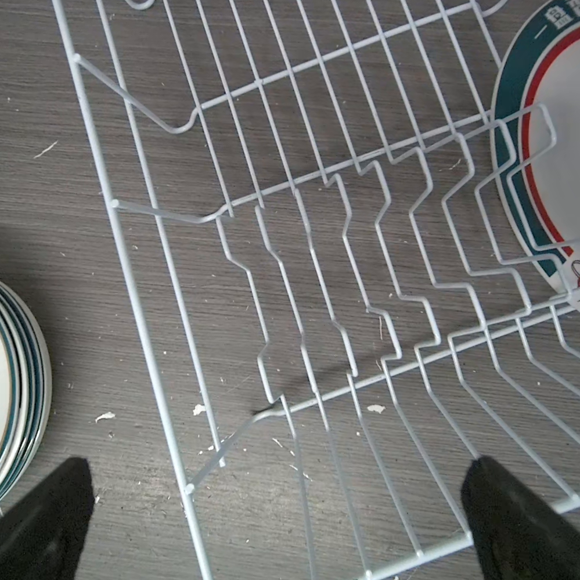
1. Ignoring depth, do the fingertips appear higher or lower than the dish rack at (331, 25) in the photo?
lower
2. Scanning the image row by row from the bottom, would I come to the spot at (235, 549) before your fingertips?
yes
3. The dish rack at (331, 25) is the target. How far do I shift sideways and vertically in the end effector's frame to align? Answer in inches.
right by 1.4 in; up by 4.0 in
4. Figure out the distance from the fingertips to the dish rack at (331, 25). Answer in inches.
approximately 12.8 in
